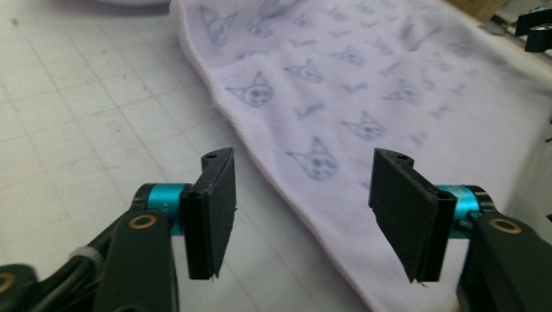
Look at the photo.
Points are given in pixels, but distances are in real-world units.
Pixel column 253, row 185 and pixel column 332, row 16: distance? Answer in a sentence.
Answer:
The straight-line distance between pixel column 253, row 185 and pixel column 332, row 16 is 0.219 metres.
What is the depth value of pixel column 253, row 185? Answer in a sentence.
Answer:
Relative to the camera, pixel column 253, row 185 sits at a depth of 0.143 metres.
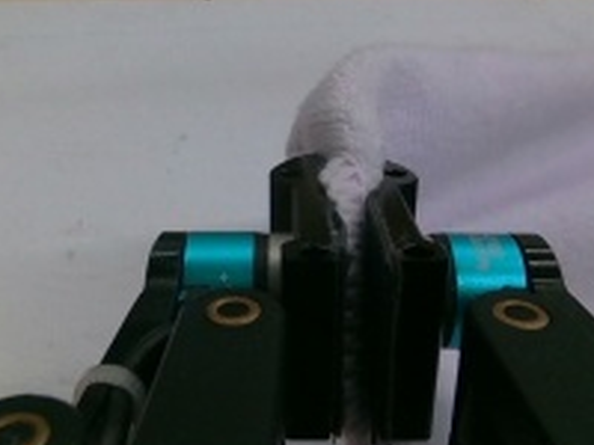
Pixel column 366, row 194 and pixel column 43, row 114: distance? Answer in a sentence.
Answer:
The straight-line distance between pixel column 366, row 194 and pixel column 43, row 114 is 0.163 metres.
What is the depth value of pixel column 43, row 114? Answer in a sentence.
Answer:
Relative to the camera, pixel column 43, row 114 sits at a depth of 0.221 metres.
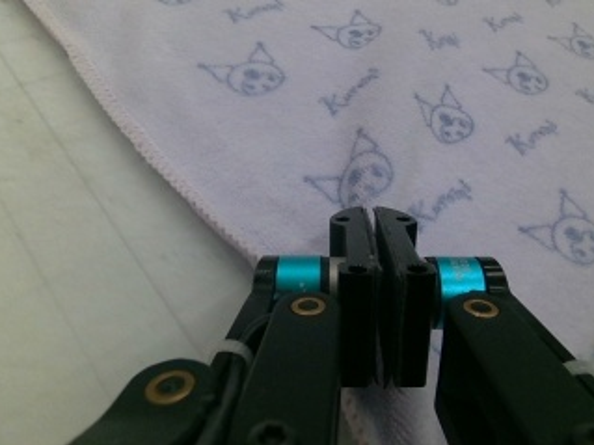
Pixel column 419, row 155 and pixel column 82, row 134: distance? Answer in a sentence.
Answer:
The straight-line distance between pixel column 419, row 155 and pixel column 82, row 134 is 0.107 metres.
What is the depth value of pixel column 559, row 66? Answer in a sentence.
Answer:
Relative to the camera, pixel column 559, row 66 sits at a depth of 0.184 metres.
